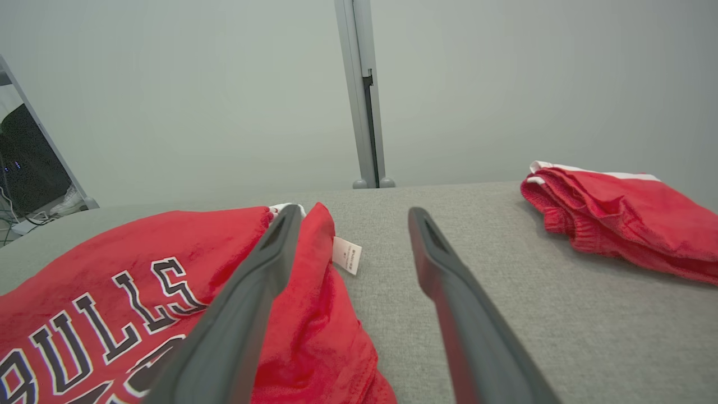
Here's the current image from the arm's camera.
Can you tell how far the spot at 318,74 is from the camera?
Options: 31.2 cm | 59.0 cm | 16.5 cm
59.0 cm
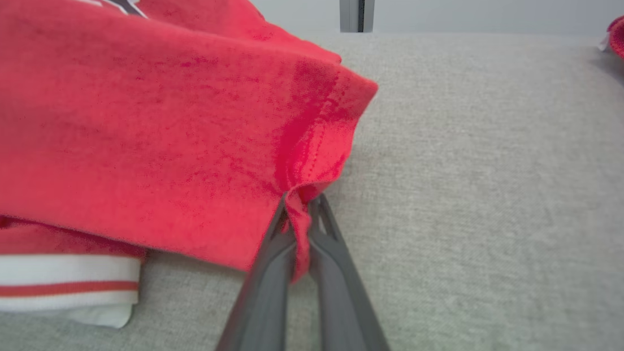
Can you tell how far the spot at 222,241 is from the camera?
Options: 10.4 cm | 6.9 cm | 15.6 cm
10.4 cm
